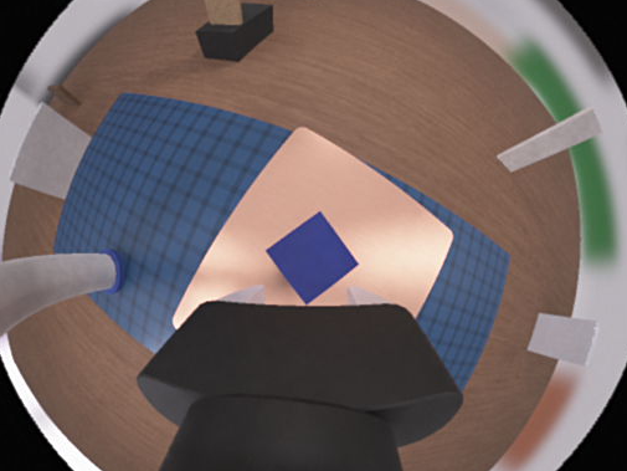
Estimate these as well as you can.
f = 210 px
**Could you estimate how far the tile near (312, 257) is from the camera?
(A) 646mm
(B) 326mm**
(B)

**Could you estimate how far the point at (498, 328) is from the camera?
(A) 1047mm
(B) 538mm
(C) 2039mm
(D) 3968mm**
(A)

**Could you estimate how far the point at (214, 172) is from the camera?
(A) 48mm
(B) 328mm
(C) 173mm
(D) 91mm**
(B)

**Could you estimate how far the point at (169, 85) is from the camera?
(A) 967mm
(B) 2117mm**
(A)

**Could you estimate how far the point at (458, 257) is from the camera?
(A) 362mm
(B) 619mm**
(A)

